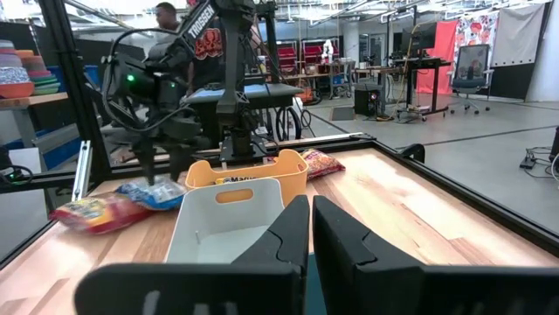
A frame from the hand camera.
In the real scene, the point at (x=69, y=66) and the point at (x=41, y=294) are separated by forty-nine centimetres, point to point.
In the real scene, the point at (x=322, y=145) and the point at (x=42, y=124) are separated by two hundred sixty-six centimetres, point to point.
In the real scene, the point at (x=288, y=45) and the point at (x=4, y=64) are separated by four hundred three centimetres, point to point.
The point at (x=69, y=66) is at a depth of sixty-two centimetres.
